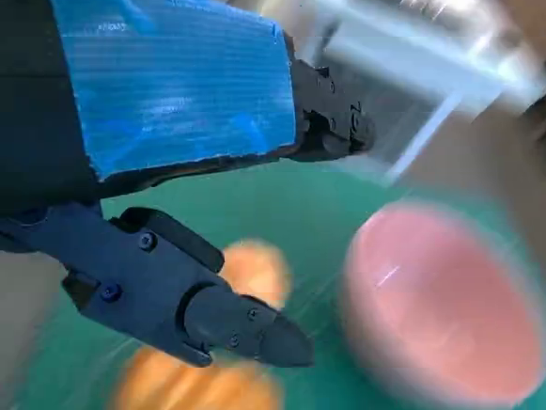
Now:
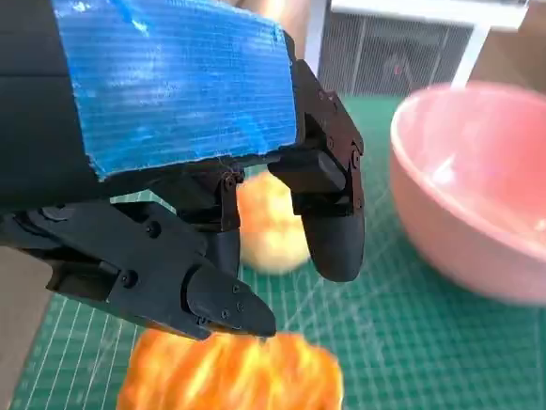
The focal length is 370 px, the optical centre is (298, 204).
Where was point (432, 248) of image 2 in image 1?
[361, 351]
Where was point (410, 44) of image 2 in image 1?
[391, 98]
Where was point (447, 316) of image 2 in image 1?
[360, 396]
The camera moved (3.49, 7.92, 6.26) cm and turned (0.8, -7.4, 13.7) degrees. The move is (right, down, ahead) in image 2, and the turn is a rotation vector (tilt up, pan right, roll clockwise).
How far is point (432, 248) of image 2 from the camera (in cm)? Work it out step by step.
In image 1: (361, 351)
Lens distortion: small
Without the rotation = (361, 351) rotated by (-0.8, 7.4, -13.7) degrees = (447, 337)
Parallax in y = 337 - 248 = 89 px
Pixels from centre = 337 - 204 = 133 px
Depth = (focal length × move down - pixels from centre × move ahead) / parallax = (370 × 7.92 - 133 × 6.26) / 89 = (2930.4 - 832.58) / 89 = 2097.82 / 89 = 23.6 cm
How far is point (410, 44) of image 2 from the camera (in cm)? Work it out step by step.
In image 1: (391, 98)
Lens distortion: small
Without the rotation = (391, 98) rotated by (-0.8, 7.4, -13.7) degrees = (414, 74)
Parallax in y = 74 - 44 = 30 px
Pixels from centre = 74 - 204 = -130 px
Depth = (focal length × move down - pixels from centre × move ahead) / parallax = (370 × 7.92 - (-130) × 6.26) / 30 = (2930.4 - (-813.8)) / 30 = 3744.2 / 30 = 124.8 cm
